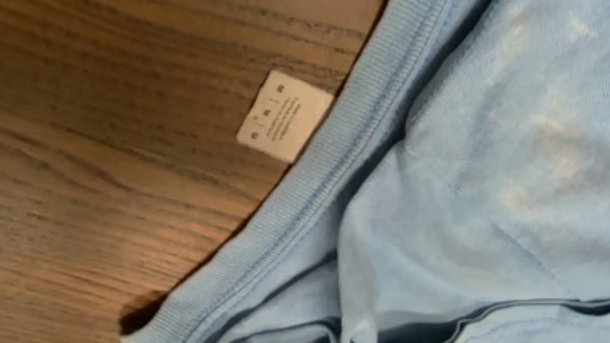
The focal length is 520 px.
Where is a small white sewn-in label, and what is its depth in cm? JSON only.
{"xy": [293, 104], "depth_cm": 16.7}
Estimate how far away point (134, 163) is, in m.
0.171
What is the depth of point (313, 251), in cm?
19.7
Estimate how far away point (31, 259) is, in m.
0.186
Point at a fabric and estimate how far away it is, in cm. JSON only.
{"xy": [491, 249], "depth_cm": 19.8}
